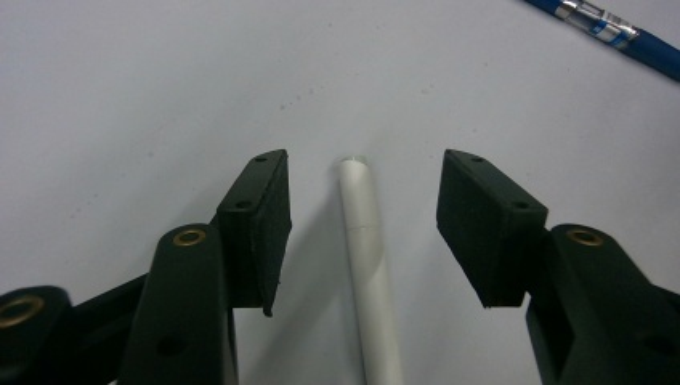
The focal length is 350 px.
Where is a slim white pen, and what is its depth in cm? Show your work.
Pixel: (371, 287)
Opposite edges: (352, 274), (386, 269)
Size in the image = √((386 - 352)² + (274 - 269)²) = 34 px
Actual size ≈ 1.2 cm
Depth = focal length × actual size / size in the image = 350 × 1.2 / 34 = 12.4 cm
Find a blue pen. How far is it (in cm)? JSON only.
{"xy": [639, 44], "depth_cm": 17.9}
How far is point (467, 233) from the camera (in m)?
0.091
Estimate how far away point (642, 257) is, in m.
0.153
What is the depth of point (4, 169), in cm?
12.3
